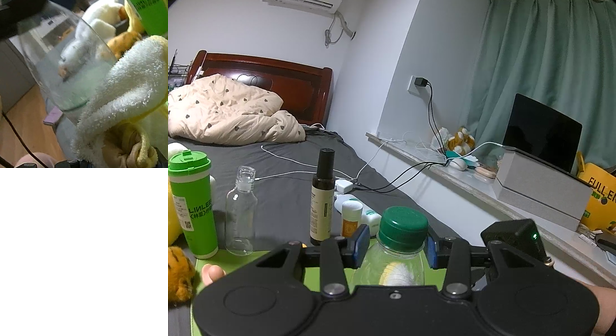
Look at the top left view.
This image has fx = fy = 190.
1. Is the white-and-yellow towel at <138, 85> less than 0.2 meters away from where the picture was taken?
Yes.
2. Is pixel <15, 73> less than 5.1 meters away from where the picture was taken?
Yes.
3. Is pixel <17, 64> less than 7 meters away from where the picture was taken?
Yes.
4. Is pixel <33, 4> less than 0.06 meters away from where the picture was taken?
No.
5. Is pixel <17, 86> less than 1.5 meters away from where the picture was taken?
No.
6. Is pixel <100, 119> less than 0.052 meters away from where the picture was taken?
No.
